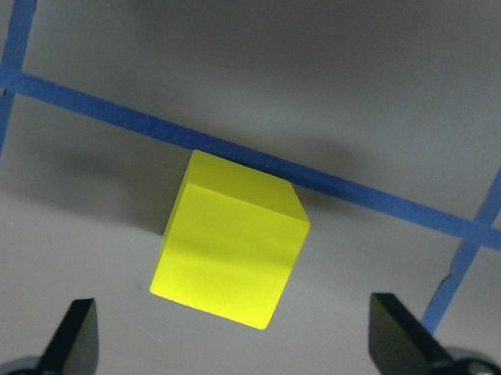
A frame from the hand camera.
planar fingertip move to the block located at 238,225	Right by 0 in, then up by 1 in
